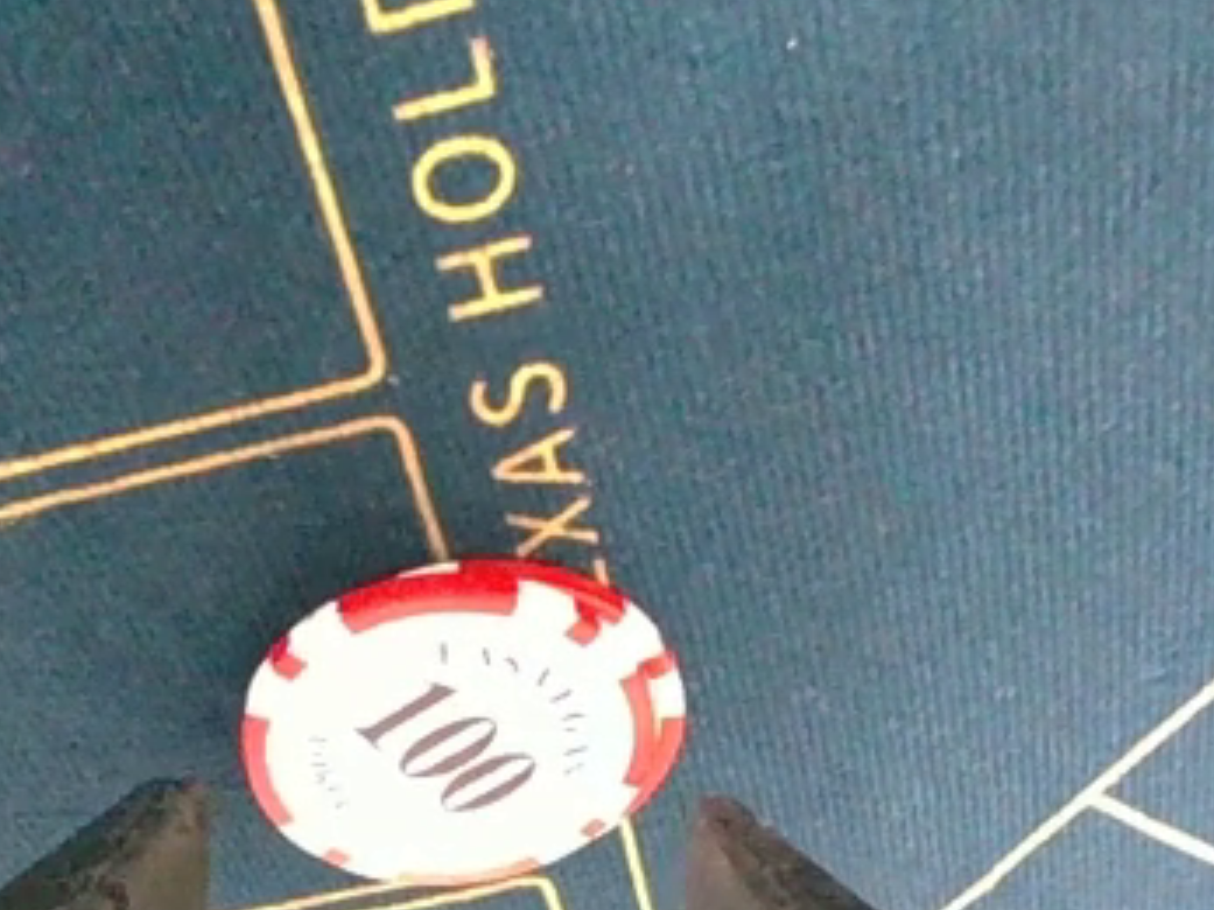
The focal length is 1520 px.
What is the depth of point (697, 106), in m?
0.113
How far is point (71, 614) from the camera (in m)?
0.141
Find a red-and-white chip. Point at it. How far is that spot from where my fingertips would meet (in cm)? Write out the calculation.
Where the fingertips would meet: pixel (437, 817), depth ≈ 14.9 cm
Red-and-white chip: pixel (463, 708), depth ≈ 14.2 cm
Forward = object depth - fingertip depth = 14.2 - 14.9 = -0.7 cm
Right of the fingertips ≈ 0.3 cm
Down from the fingertips ≈ -1.1 cm
Distance = √(forward² + right² + down²) = √((-0.7)² + 0.3² + (-1.1)²) = 1.3 cm
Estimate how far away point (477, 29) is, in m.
0.108
